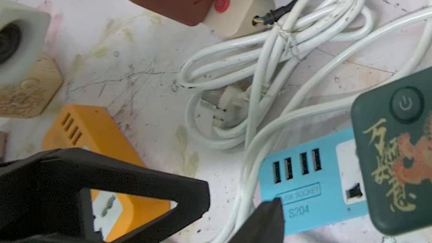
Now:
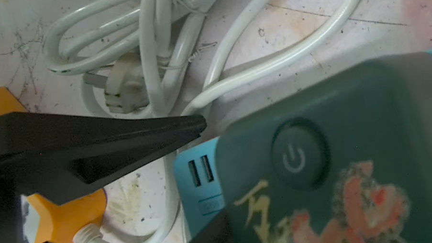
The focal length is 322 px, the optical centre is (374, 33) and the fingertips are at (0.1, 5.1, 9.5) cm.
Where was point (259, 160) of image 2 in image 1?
[382, 106]
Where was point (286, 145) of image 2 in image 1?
[401, 96]
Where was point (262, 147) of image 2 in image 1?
[382, 100]
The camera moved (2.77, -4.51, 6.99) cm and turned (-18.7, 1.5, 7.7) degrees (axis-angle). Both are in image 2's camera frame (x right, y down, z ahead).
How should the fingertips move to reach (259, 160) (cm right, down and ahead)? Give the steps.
Same point in image 1: (382, 106)
Lens distortion: small
Without the rotation = (382, 106) rotated by (18.7, -1.5, -7.7) degrees = (376, -1)
Parallax in y = -1 − 160 = -161 px
Pixels from centre = -1 − 33 = -34 px
Depth = (focal length × move down − pixels from centre × move ahead) / parallax = (322 × (-4.51) − (-34) × 6.99) / (-161) = (-1452.22 − (-237.66)) / (-161) = -1214.56 / (-161) = 7.5 cm
Right of the camera ≈ -2.7 cm
Down from the camera ≈ 2.8 cm
Offset = (right, down, depth) − fingertips = (-2.7, 2.8, 7.5) − (0.1, 5.1, 9.5) = (-2.8, -2.3, -2.0) cm
Would closing now pinch that exact spot? no
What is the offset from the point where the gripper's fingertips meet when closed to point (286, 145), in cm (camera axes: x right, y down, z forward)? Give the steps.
Same point in image 1: (401, 96)
Lens distortion: small
Without the rotation = (401, 96) rotated by (18.7, -1.5, -7.7) degrees = (393, -13)
Parallax in y = -13 − 145 = -158 px
Pixels from centre = -13 − 33 = -46 px
Depth = (focal length × move down − pixels from centre × move ahead) / parallax = (322 × (-4.51) − (-46) × 6.99) / (-158) = (-1452.22 − (-321.54)) / (-158) = -1130.68 / (-158) = 7.2 cm
Right of the camera ≈ -1.9 cm
Down from the camera ≈ 2.3 cm
Offset = (right, down, depth) − fingertips = (-1.9, 2.3, 7.2) − (0.1, 5.1, 9.5) = (-2.0, -2.8, -2.3) cm
Would closing now pinch that exact spot? no
